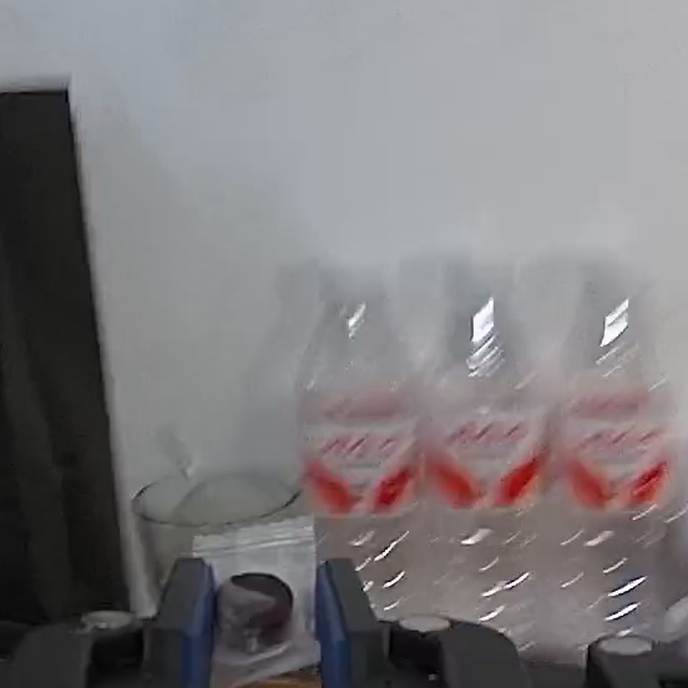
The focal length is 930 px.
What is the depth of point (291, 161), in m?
0.477
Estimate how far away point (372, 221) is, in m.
0.473
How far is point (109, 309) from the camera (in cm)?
51.7
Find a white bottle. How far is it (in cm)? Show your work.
Position in the image: (359, 389)
Edge pixels: (301, 445), (419, 445)
Apparent size = 419 - 301 = 118 px
True size: about 5.8 cm
Distance from the camera = focal length * true size / apparent size = 930 * 5.8 / 118 = 45.7 cm
